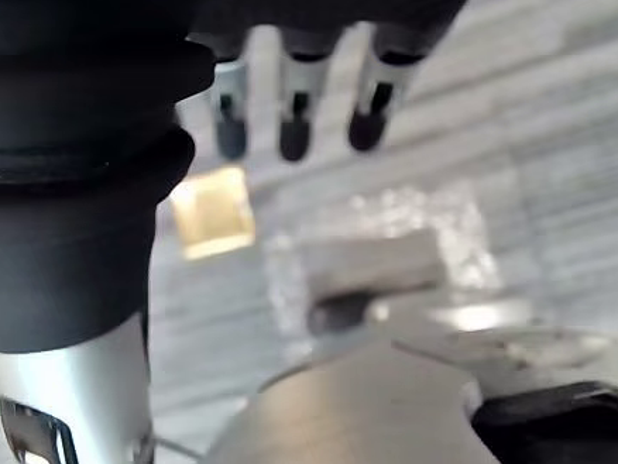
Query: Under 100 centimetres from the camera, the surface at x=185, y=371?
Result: yes
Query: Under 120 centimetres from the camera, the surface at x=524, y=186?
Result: yes
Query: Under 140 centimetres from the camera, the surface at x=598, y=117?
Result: yes
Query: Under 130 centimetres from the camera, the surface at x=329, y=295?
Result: yes
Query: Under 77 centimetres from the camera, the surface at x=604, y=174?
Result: yes
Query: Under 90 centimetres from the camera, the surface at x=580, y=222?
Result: yes
